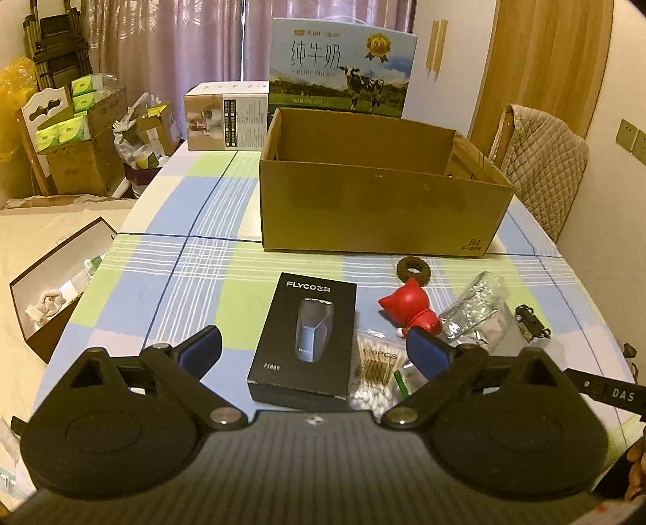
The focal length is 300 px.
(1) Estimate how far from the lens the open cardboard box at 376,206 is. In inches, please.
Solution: Close to 13.8 in.
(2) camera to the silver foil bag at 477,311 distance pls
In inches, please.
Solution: 9.7 in.
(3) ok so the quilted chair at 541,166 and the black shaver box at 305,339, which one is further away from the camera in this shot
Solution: The quilted chair is further.
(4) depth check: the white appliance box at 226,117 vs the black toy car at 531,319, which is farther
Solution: Farther: the white appliance box
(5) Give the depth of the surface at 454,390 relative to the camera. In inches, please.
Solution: 2.7 in from the camera.
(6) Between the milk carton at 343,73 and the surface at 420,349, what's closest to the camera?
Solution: The surface at 420,349 is the nearer one.
